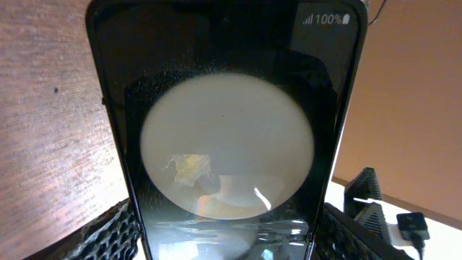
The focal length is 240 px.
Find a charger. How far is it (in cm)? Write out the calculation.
Pixel: (413, 227)
Edge pixels: (404, 238), (427, 231)
Apparent size = sqrt((427 - 404)**2 + (238 - 231)**2) = 24 px
True size ~ 3.8 cm
Depth = focal length * true size / apparent size = 240 * 3.8 / 24 = 38.0 cm
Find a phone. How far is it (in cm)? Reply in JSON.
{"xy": [227, 73], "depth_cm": 6.5}
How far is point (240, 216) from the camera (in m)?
0.087
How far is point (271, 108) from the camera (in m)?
0.070
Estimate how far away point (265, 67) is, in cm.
6.4
